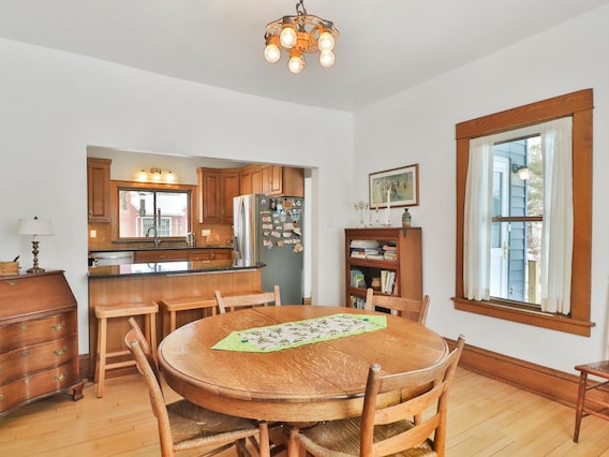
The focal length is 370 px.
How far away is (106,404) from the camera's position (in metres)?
2.69

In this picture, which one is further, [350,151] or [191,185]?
[191,185]

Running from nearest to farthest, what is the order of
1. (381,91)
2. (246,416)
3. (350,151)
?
1. (246,416)
2. (381,91)
3. (350,151)

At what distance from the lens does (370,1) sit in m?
2.37

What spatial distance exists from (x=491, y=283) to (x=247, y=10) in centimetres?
294

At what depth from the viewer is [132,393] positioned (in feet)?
9.49

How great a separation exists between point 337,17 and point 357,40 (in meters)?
0.36

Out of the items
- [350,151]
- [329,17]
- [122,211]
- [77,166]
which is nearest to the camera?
[329,17]

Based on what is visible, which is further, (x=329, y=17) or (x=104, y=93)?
(x=104, y=93)

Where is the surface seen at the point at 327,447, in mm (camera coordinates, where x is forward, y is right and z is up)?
(1326, 84, -789)

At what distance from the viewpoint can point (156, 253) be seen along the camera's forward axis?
19.8 ft

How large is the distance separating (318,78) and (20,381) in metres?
3.37

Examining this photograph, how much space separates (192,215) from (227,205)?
68 cm

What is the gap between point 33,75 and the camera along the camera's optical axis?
306 cm

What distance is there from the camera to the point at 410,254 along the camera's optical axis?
366 centimetres

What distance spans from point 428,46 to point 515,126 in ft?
3.14

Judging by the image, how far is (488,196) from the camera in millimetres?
3157

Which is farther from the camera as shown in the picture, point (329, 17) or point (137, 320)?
point (137, 320)

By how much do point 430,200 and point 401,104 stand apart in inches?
44.9

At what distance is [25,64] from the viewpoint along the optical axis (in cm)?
303

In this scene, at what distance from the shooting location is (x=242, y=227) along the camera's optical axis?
5.42m

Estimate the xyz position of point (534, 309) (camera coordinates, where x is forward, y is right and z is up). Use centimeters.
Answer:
(286, 182, -64)

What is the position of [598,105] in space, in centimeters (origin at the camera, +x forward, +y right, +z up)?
(245, 200, 83)
